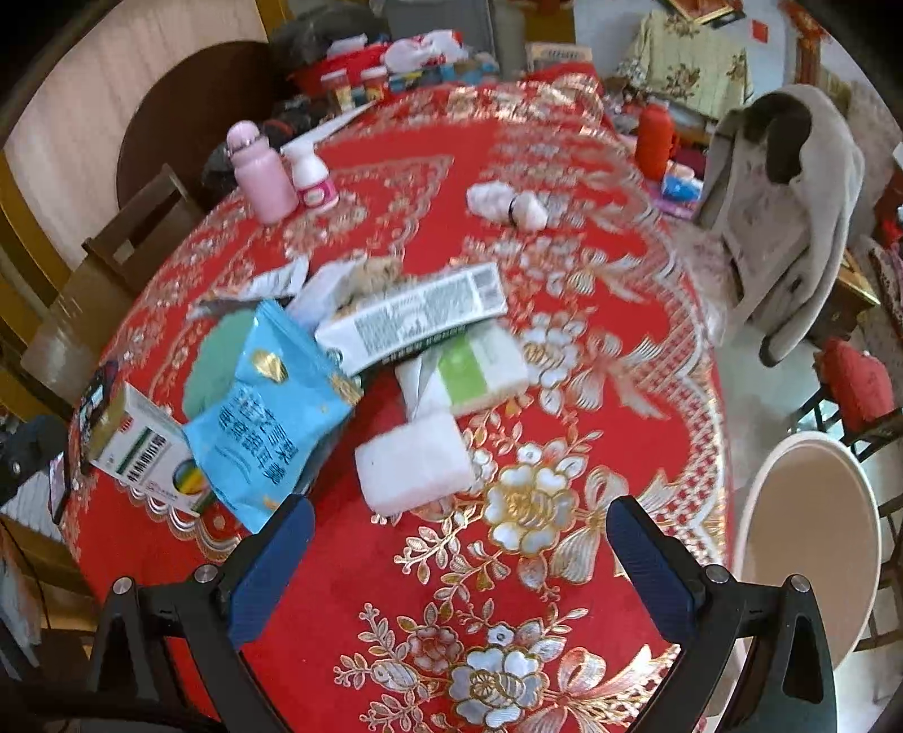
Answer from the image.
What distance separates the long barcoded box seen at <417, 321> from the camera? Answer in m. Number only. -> 0.203
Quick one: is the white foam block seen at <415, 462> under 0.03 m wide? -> no
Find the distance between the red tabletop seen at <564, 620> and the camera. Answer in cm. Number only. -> 14.6
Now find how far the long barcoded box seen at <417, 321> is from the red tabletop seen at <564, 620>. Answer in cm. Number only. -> 18.6
